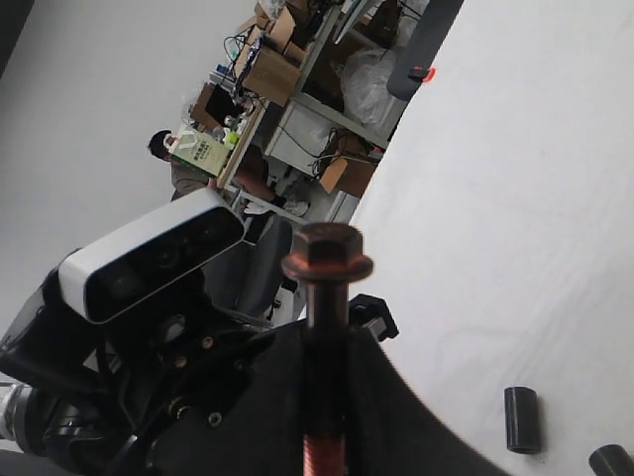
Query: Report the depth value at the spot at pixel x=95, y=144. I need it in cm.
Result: Approx. 341 centimetres.
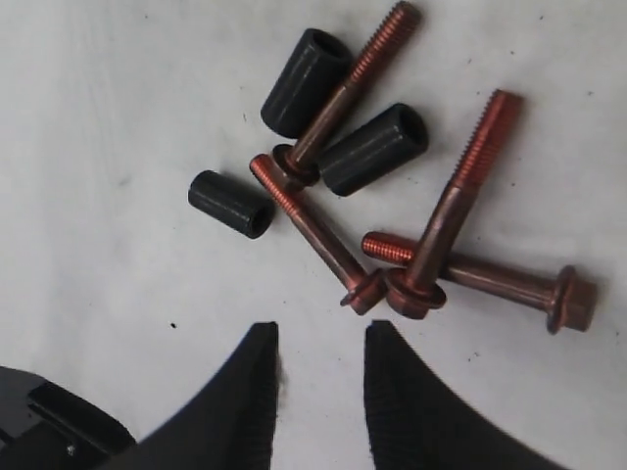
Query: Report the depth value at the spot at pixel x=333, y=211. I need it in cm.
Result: Approx. 18 centimetres.
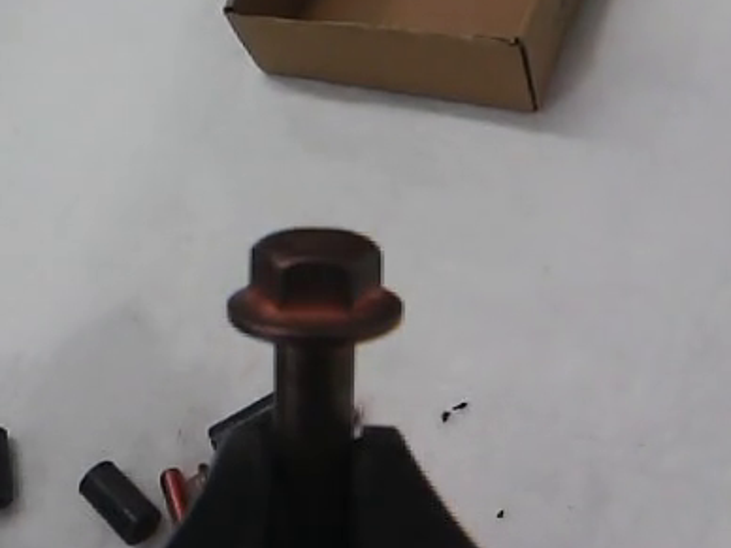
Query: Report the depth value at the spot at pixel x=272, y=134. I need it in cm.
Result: Approx. 46 centimetres.
